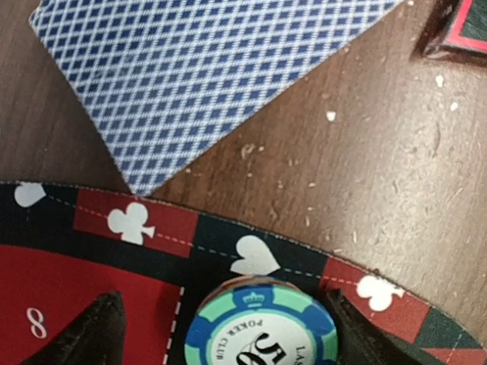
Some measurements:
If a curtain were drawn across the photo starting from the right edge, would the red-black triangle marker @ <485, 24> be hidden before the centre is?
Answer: Yes
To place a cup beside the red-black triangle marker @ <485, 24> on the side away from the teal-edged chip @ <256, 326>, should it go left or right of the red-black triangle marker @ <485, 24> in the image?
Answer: Right
